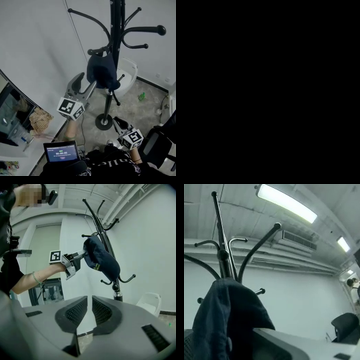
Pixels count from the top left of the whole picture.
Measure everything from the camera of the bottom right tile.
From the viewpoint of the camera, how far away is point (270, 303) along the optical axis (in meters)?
1.910

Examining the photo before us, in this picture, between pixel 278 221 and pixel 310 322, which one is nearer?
pixel 278 221

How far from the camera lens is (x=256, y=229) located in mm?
1959

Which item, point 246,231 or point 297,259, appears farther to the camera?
point 297,259

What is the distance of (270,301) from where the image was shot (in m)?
1.948

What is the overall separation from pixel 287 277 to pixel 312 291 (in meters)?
0.954

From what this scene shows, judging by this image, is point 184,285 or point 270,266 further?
point 270,266

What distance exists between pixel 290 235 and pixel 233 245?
4.254 ft

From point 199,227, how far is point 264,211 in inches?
46.57

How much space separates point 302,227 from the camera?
8.078ft

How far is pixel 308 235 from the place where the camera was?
2.804 metres

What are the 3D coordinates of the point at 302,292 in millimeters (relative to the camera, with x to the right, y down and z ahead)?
(802, 513, 2773)

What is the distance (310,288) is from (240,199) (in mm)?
2832

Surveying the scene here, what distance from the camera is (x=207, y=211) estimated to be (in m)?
1.219

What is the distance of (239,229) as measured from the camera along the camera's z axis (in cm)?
178.5

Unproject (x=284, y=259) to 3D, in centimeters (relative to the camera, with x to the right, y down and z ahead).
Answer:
(28.4, -29.4, 253.6)

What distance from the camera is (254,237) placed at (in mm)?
2109
